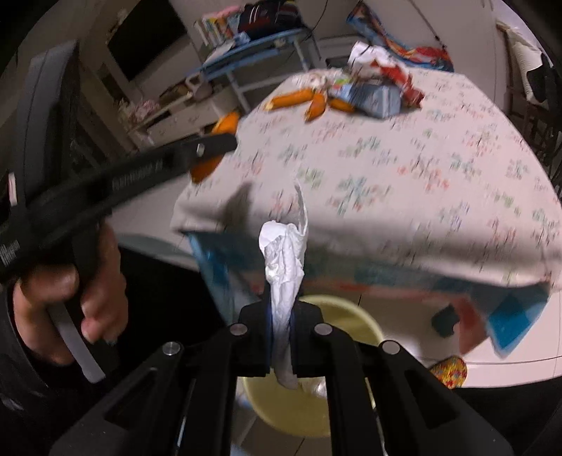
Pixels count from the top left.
Q: Could you estimate how far point (420, 340) is from the camera? I need it in mm. Just the number.
A: 398
Q: What's the distance to the crumpled white tissue at (285, 266) from the camera position? I need it in mm. Just the number.
A: 104
Q: I need to know which is nearer the camera, point (222, 100) or point (445, 262).
A: point (445, 262)
Q: Could you check which is nearer to the camera, point (172, 165) or point (228, 129)?
A: point (172, 165)
Q: Estimate the real-world distance between point (420, 340) and the crumpled white tissue at (285, 266). I need it in mm. Just the number.
A: 509
Q: Say the depth of point (164, 80). I need it in mm. Just the number.
A: 1592
Q: camera to point (231, 85) distance pls
I need it in mm. Just the number.
A: 1389
